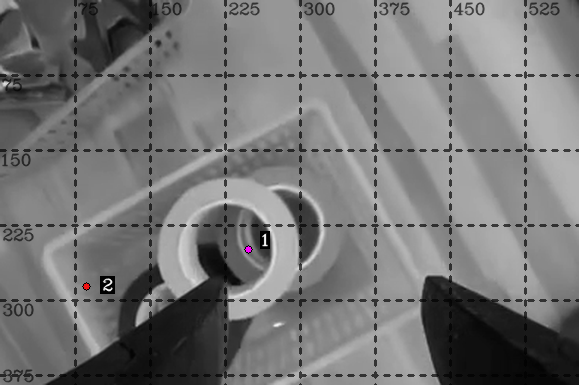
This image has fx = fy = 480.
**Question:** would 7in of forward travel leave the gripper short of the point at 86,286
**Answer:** No.

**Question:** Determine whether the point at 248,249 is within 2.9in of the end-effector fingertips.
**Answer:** No.

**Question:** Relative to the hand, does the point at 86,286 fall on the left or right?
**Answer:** left

